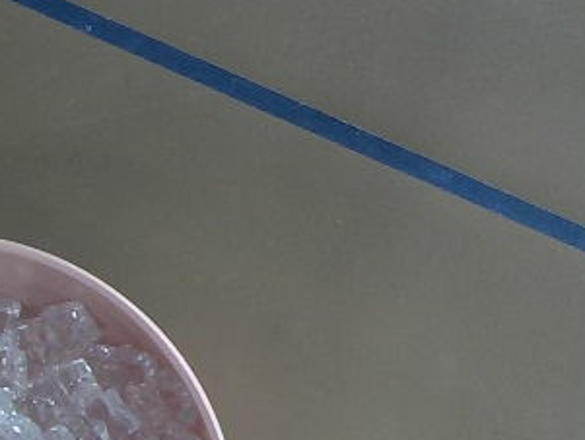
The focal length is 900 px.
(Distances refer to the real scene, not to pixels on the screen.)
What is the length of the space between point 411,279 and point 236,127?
0.102 metres

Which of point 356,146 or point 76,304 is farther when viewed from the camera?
point 356,146

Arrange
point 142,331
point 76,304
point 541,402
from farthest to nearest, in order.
point 541,402 → point 76,304 → point 142,331

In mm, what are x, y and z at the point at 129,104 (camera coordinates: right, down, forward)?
(-71, -51, 405)

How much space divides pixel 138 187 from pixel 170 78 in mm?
50

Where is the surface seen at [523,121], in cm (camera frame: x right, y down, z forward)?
(10.2, -4.4, 39.0)

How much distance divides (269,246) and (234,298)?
0.089 ft

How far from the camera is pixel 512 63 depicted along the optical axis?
1.288ft

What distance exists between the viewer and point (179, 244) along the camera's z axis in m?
0.398

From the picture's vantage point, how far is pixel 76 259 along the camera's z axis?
1.317ft

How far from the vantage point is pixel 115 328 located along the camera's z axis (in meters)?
0.355

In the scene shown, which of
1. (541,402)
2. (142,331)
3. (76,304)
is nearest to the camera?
(142,331)

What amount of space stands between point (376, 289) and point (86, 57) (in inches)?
6.42

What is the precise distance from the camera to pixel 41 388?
1.169 ft

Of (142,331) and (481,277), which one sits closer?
(142,331)

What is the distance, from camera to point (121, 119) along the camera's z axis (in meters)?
0.405

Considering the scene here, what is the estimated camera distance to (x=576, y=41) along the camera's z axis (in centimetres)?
39.1

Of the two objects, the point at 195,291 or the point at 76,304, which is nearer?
the point at 76,304

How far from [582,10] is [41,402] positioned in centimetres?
28.0

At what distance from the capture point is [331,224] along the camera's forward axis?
393 millimetres

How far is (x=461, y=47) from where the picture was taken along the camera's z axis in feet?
1.296

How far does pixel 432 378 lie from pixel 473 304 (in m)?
0.036

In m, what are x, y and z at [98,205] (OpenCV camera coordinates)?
(-0.083, -0.006, 0.402)
